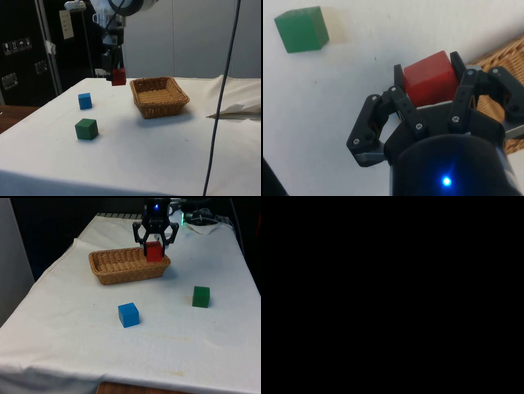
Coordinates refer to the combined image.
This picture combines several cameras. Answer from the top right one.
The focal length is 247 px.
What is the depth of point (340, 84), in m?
0.430
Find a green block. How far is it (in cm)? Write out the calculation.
Location: (302, 29)
Edge pixels: (281, 37), (325, 23)
Size in the image = sqrt((325 - 281)**2 + (37 - 23)**2) = 46 px
Real size ~ 6.5 cm
Distance = focal length * real size / size in the image = 247 * 6.5 / 46 = 34.9 cm
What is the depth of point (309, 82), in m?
0.430
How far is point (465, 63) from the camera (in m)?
0.402
